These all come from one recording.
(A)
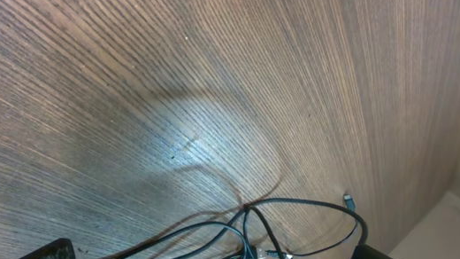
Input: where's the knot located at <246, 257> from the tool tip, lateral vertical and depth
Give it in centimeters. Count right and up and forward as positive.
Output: (+3.5, -17.8, +17.3)
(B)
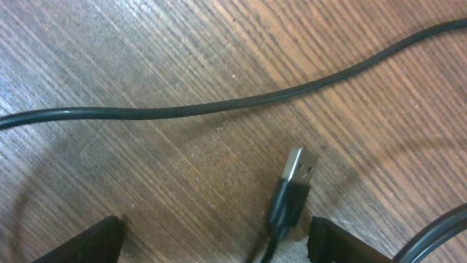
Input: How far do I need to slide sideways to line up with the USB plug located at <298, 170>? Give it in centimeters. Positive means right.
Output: +3.2
